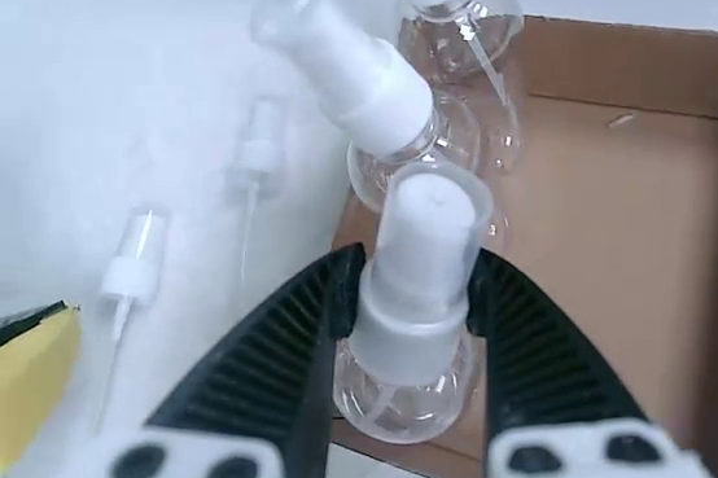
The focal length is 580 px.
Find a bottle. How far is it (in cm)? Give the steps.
Position in the image: (407, 364)
Edge pixels: (359, 283), (465, 318)
Apparent size = sqrt((465 - 359)^2 + (318 - 283)^2) = 112 px
Actual size: about 2.4 cm
Distance = focal length * actual size / apparent size = 580 * 2.4 / 112 = 12.4 cm
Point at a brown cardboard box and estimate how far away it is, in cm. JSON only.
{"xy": [671, 227], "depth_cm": 22.9}
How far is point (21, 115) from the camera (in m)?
0.33
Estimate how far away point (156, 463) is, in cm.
7.2
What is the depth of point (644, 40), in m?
0.21
